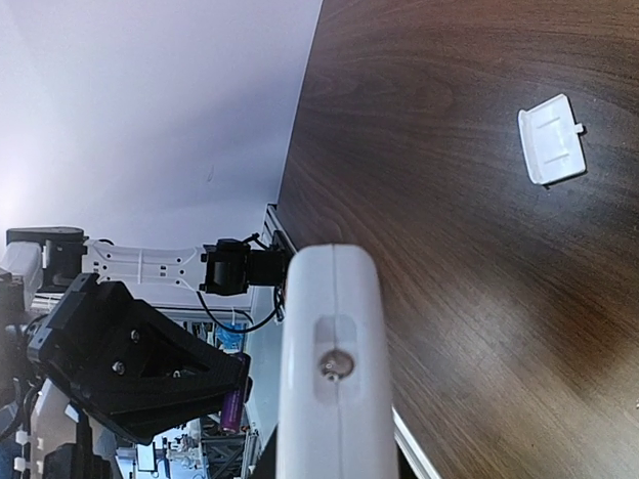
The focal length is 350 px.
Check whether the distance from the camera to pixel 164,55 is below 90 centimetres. Yep.
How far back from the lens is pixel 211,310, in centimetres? ~82.4 centimetres.
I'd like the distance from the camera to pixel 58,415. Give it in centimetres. ~13.3 centimetres.
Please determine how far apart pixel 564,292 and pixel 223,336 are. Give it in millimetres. ~938 millimetres.
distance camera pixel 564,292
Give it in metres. ~0.158 metres.
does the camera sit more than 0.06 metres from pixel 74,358 Yep.
